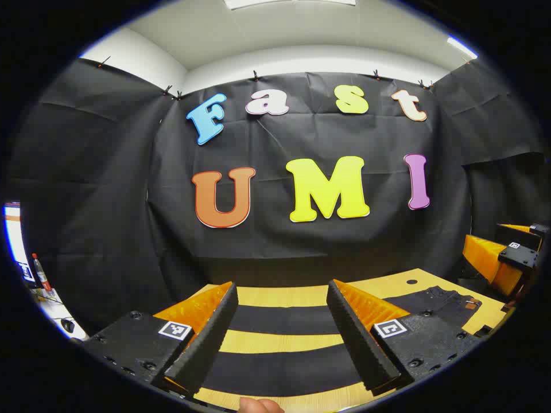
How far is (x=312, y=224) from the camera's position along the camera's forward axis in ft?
2.458

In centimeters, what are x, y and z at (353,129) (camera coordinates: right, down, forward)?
(37.2, -42.6, 76.4)

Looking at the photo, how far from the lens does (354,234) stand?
0.719 metres

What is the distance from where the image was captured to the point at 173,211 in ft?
2.723

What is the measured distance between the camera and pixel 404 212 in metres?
0.692

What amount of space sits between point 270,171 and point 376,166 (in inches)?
19.14

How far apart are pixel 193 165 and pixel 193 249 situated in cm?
49.0

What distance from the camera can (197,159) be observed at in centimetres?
88.8

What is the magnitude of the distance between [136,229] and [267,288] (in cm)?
72.8

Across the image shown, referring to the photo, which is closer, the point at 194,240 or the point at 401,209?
the point at 401,209

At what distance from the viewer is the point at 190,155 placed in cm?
90.0

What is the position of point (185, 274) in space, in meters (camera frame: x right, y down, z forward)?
(-0.490, 0.410, 0.840)

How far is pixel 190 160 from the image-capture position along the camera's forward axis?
89.6 cm

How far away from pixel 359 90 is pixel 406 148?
1.541ft

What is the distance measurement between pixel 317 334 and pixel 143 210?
0.974m

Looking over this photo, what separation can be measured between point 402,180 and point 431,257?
502 millimetres

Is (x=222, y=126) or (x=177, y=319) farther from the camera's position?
(x=222, y=126)

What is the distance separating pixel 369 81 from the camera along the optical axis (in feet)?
2.489

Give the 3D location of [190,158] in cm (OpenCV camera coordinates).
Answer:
(-46.8, -30.1, 89.8)

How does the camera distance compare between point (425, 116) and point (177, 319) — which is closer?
point (177, 319)

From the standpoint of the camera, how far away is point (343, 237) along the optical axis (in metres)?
0.724
